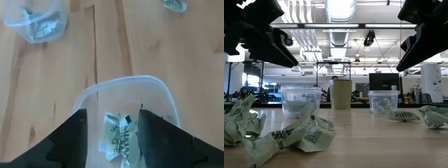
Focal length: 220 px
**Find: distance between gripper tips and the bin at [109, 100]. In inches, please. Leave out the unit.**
5.2

